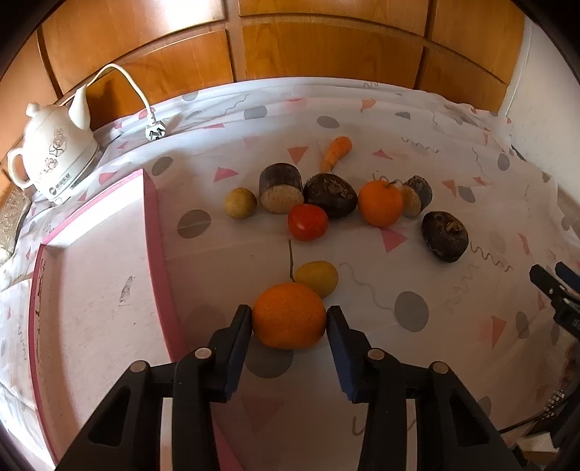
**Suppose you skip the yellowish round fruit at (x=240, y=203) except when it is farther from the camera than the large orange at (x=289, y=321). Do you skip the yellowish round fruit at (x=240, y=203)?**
No.

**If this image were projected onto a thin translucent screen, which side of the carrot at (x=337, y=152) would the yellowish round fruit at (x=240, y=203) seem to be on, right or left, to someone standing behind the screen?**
Right.

